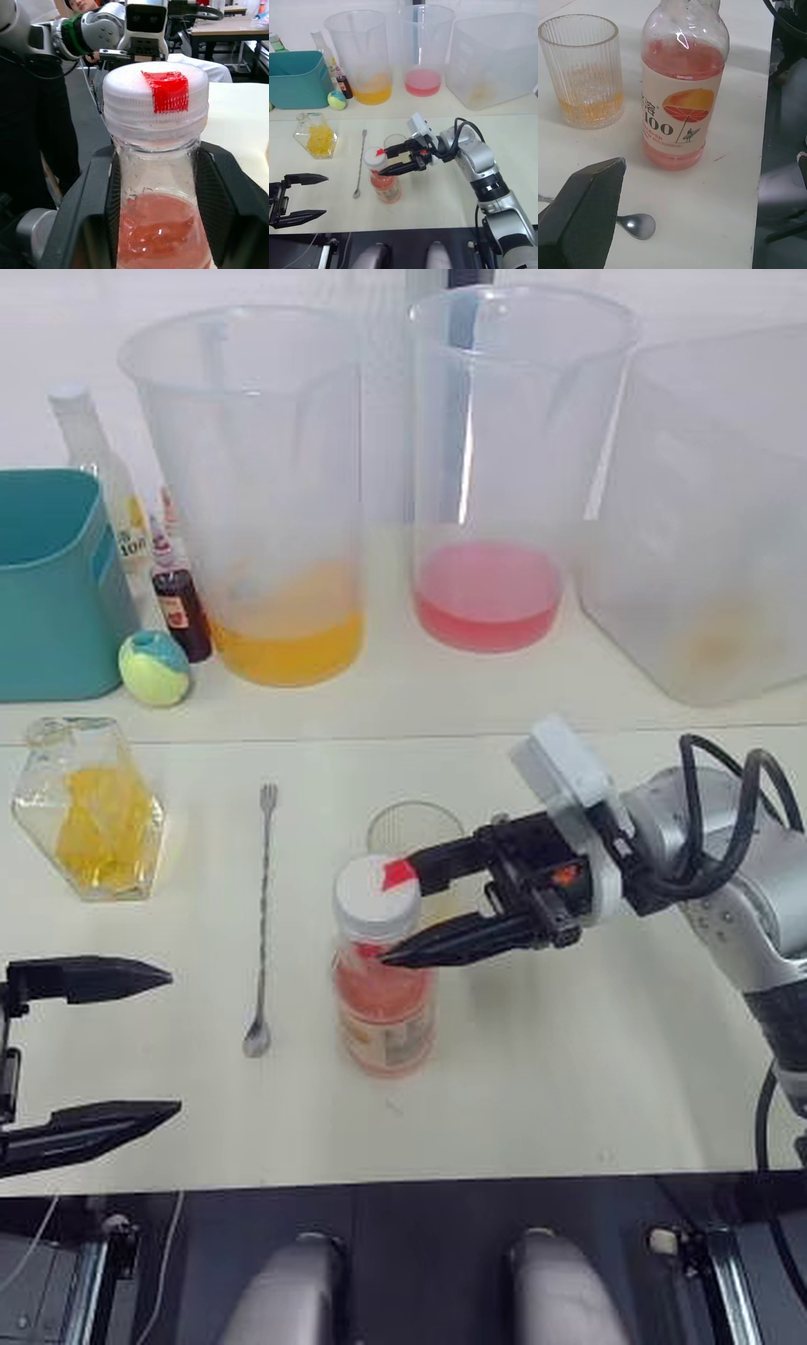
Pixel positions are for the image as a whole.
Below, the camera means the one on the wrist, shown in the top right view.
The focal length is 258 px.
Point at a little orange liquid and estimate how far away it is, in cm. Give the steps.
Position in the image: (589, 105)
Endpoints: (564, 112), (620, 107)
Span in the image = sqrt((620 - 564)^2 + (112 - 107)^2) = 56 px
Physical span: about 5.5 cm
Depth = focal length * physical span / span in the image = 258 * 5.5 / 56 = 25.3 cm
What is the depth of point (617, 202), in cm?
9.1
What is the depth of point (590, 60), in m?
0.21
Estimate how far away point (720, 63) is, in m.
0.18
